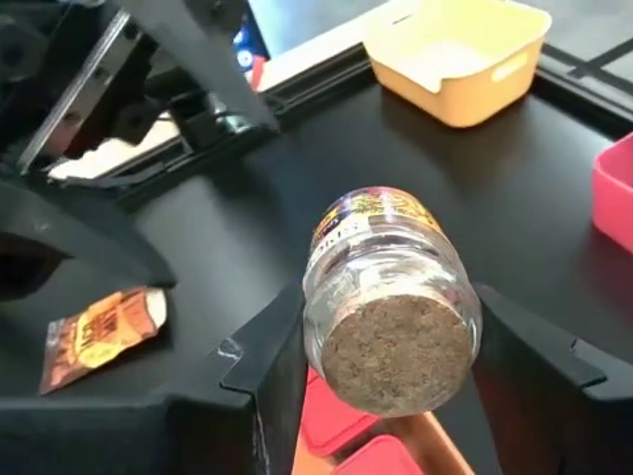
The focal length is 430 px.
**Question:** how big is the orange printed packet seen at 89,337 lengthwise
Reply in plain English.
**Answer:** 5 in or so.

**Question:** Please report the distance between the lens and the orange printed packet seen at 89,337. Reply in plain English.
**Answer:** About 16 in.

